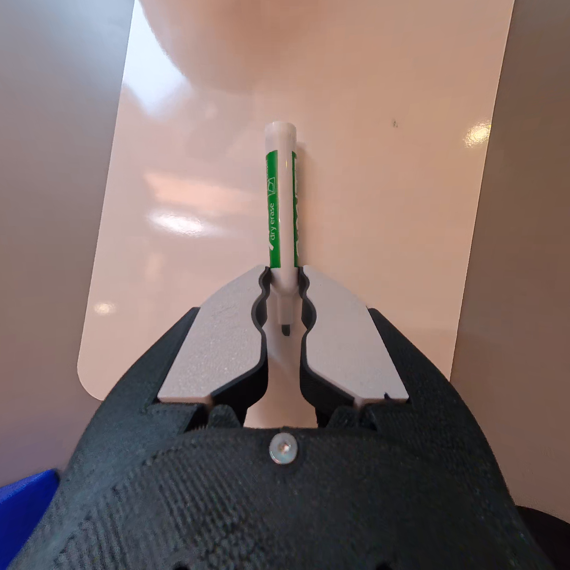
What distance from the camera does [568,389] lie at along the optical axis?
5.65 inches

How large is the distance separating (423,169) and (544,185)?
7.2 centimetres

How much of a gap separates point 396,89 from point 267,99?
8.0 centimetres

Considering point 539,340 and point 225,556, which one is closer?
point 225,556

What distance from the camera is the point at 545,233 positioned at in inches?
5.67

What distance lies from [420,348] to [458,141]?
128 millimetres

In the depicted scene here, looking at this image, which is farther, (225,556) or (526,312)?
(526,312)

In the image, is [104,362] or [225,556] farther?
[104,362]

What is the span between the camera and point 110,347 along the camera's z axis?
0.154 m

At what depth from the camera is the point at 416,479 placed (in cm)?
4.6

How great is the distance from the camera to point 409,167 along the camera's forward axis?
147 mm

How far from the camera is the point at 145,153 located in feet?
0.503

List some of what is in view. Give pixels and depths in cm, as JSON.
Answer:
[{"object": "marker", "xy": [282, 197], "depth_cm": 13.0}]

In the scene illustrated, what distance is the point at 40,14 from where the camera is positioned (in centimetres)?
15.6

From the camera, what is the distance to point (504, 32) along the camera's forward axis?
144 mm

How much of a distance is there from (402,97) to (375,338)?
15.4cm

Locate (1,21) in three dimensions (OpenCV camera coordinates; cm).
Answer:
(-18.7, -17.4, 15.7)

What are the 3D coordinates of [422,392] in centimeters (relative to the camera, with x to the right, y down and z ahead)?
(3.7, 2.9, 6.5)
